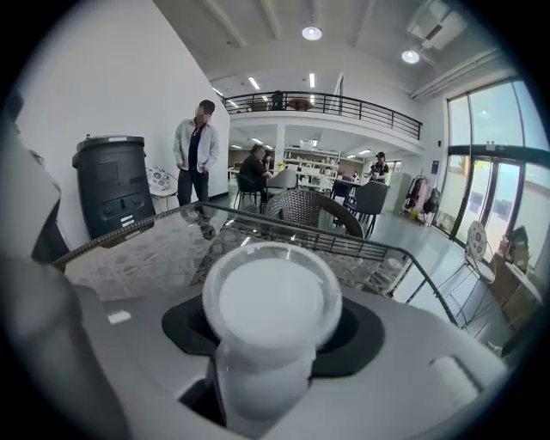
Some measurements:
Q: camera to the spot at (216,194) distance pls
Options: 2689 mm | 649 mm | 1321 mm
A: 2689 mm
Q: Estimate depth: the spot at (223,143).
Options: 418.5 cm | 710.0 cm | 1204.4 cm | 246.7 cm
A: 246.7 cm
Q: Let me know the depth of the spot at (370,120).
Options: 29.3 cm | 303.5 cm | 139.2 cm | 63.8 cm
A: 303.5 cm
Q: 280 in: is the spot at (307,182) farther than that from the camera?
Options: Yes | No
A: No
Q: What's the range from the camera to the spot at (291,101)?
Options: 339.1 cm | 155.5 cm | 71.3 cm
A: 339.1 cm
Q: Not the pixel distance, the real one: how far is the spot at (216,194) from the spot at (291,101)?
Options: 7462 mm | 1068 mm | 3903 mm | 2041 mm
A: 3903 mm
